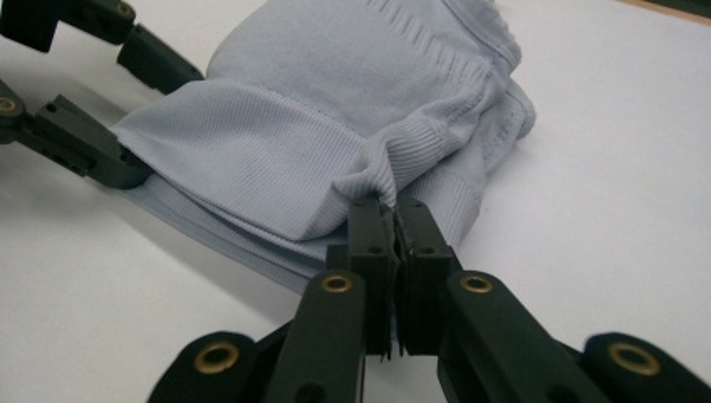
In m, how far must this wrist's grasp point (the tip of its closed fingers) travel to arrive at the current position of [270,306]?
0.052

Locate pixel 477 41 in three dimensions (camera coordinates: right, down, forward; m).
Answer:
(0.061, -0.080, 0.181)

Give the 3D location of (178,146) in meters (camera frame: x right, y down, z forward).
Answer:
(-0.070, -0.021, 0.144)

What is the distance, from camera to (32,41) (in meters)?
0.162

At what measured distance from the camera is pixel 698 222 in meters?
0.176

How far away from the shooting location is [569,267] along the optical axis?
0.154m

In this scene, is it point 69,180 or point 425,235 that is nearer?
point 425,235

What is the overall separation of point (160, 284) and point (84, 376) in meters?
0.034

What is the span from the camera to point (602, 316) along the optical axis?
0.141 m

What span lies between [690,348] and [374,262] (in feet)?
0.462

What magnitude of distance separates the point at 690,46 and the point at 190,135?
39.8cm

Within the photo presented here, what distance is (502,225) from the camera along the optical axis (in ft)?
0.541

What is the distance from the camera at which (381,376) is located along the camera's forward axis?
0.121m

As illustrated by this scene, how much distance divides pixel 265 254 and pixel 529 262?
10.8cm

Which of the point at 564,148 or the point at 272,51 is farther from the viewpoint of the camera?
the point at 564,148

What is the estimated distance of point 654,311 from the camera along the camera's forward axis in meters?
0.143

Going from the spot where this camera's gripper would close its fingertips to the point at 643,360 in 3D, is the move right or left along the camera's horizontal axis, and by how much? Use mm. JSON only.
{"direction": "right", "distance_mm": 34}

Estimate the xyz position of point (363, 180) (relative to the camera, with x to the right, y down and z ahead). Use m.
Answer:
(0.002, -0.006, 0.104)

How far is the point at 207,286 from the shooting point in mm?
135

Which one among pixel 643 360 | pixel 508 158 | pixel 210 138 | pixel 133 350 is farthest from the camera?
pixel 508 158

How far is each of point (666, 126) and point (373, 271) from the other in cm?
25.0

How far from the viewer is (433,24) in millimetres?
180

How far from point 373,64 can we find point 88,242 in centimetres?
13.7

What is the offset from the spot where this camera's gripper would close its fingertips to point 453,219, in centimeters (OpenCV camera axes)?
(2.3, -0.1, 0.6)

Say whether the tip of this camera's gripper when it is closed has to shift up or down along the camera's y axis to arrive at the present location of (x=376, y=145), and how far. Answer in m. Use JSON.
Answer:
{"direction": "up", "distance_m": 0.024}

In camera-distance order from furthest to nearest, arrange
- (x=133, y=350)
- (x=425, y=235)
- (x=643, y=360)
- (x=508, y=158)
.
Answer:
1. (x=508, y=158)
2. (x=133, y=350)
3. (x=425, y=235)
4. (x=643, y=360)

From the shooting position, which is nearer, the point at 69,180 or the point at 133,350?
the point at 133,350
